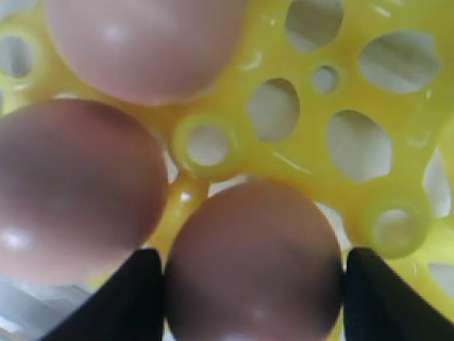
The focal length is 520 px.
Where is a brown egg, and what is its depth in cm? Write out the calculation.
Pixel: (61, 192)
Edge pixels: (60, 100), (60, 282)
Size in the image = 282 - 100 = 182 px
Physical size ≈ 3.9 cm
Distance from the camera = focal length · physical size / size in the image = 520 · 3.9 / 182 = 11.1 cm
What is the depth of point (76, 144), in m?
0.109
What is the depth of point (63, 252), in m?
0.108
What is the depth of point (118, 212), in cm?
11.1
